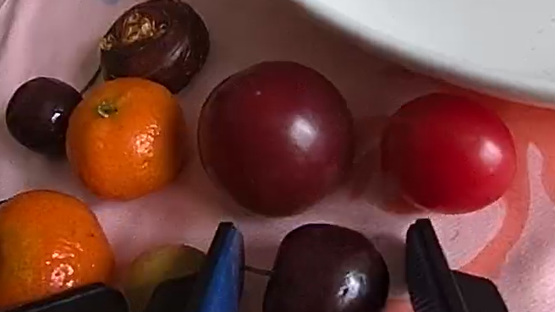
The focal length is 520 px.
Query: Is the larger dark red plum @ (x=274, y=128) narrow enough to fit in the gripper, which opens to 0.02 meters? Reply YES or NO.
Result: NO
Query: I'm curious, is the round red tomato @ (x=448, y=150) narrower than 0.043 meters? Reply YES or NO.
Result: YES
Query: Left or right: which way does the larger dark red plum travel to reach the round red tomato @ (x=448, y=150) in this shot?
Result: right
